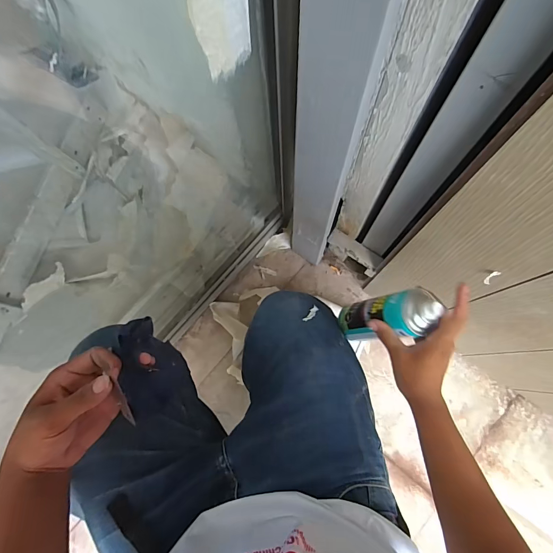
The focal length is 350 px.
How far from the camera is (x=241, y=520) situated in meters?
0.374

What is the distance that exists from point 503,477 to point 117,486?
31.82 inches

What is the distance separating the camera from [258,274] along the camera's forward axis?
87.5 cm

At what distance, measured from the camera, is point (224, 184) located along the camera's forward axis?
854mm

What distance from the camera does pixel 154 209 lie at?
874 millimetres

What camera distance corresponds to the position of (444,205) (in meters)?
0.401

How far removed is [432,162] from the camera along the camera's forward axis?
416 millimetres

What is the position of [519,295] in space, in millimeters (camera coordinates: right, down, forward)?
(326, 26, 443)

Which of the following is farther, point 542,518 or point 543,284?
point 542,518

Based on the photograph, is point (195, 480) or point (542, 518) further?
point (542, 518)

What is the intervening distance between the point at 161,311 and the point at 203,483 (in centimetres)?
45.3

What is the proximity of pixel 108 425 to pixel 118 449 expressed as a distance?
3.7 centimetres

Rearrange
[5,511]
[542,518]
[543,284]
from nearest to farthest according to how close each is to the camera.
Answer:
[5,511]
[543,284]
[542,518]

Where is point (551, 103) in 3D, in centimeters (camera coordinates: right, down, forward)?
(19.1, -11.9, 23.9)

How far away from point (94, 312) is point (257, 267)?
0.369m

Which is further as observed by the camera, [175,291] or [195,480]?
[175,291]

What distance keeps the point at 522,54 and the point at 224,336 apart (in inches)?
28.43

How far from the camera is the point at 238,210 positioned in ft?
2.902

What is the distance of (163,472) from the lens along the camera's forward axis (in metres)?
0.425

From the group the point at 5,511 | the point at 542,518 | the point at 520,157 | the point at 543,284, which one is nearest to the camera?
the point at 520,157

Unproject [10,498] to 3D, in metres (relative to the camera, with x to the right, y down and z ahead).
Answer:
(-0.245, 0.208, 0.338)

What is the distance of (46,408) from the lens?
351 millimetres

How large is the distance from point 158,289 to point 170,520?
1.656 feet
